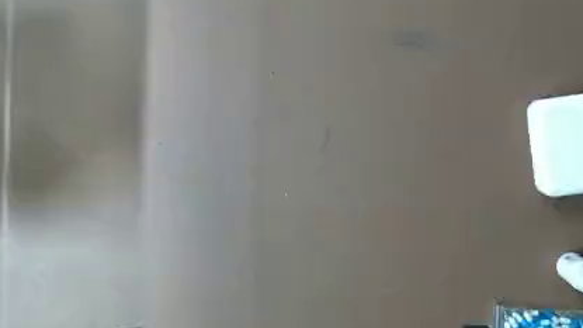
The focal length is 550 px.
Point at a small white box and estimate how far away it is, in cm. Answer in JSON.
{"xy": [565, 124], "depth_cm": 58.7}
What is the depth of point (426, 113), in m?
0.625
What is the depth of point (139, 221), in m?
0.637
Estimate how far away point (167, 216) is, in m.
0.636
